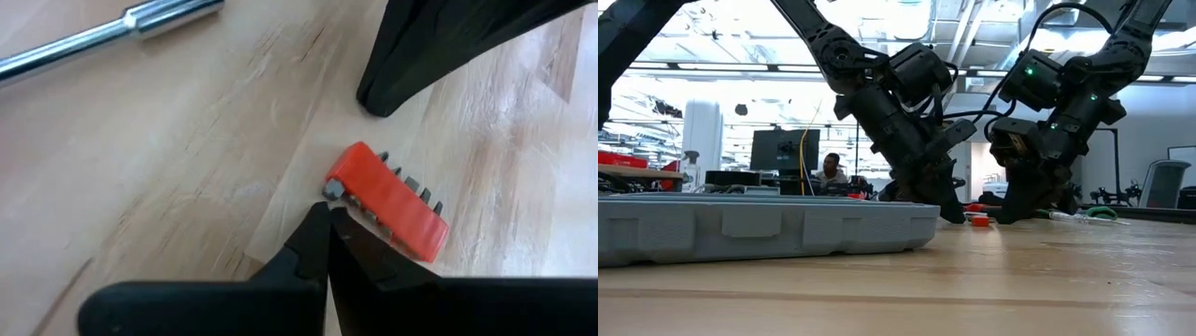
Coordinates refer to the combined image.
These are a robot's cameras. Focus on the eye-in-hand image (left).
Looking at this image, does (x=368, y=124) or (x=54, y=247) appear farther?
(x=368, y=124)

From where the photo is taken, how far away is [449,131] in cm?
13.9

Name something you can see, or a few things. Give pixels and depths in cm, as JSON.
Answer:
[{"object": "red bit holder", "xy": [388, 201], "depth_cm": 11.2}, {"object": "chrome bar", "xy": [109, 32], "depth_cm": 9.4}]

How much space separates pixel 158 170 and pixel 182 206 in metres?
0.01

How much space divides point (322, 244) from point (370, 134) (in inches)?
2.53

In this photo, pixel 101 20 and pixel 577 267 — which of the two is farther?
pixel 577 267

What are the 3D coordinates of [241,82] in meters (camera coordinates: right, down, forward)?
(-0.021, -0.031, 0.113)

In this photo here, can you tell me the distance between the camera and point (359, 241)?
77mm

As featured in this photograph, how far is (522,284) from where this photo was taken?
0.115ft

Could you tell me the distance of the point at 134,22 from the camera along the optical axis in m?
0.10

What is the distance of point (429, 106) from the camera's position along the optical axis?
0.14 meters

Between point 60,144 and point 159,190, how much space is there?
3.1 centimetres

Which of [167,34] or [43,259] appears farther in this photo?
[167,34]

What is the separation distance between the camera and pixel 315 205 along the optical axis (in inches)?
4.14

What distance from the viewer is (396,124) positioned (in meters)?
0.13

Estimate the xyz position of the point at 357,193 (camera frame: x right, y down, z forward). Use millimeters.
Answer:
(21, 9, 108)

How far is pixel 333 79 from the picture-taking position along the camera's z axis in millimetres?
127

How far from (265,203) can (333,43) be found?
0.07 m
